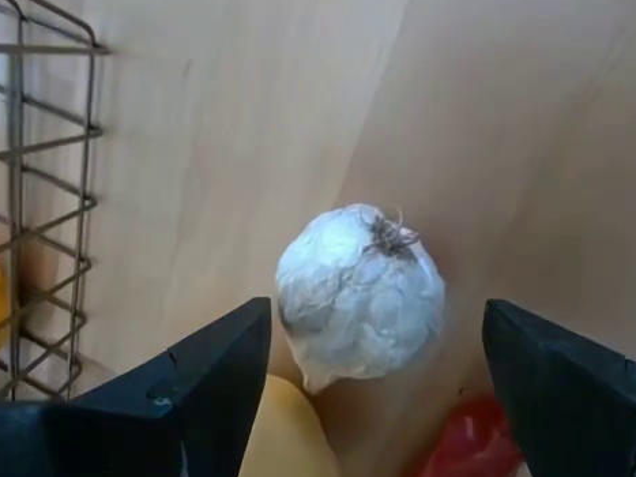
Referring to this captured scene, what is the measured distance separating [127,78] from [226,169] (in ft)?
0.138

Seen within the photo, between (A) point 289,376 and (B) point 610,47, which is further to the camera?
(A) point 289,376

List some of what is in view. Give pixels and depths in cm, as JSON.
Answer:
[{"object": "lemon", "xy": [281, 436], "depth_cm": 13.5}, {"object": "red chili", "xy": [469, 444], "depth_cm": 13.4}, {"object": "whitish garlic bulb", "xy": [358, 297], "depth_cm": 10.7}]

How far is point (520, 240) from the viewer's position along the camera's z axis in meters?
0.118

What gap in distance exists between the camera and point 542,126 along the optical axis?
0.108 meters

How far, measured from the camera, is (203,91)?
5.19 inches

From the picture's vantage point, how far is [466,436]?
0.134 metres

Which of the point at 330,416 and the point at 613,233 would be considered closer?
the point at 613,233

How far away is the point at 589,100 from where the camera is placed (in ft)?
0.341

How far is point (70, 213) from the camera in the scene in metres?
0.157

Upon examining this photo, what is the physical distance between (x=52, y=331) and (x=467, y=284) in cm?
16.9

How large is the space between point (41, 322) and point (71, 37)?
0.381ft

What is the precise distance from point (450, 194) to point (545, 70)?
0.122 ft

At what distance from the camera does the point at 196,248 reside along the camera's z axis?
150 mm

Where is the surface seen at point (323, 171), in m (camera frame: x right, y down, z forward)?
(0.002, -0.020, 0.129)

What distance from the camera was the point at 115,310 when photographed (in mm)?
171

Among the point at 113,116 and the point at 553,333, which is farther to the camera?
the point at 113,116

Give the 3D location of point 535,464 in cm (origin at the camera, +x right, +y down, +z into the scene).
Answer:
(3.7, 3.8, 7.3)
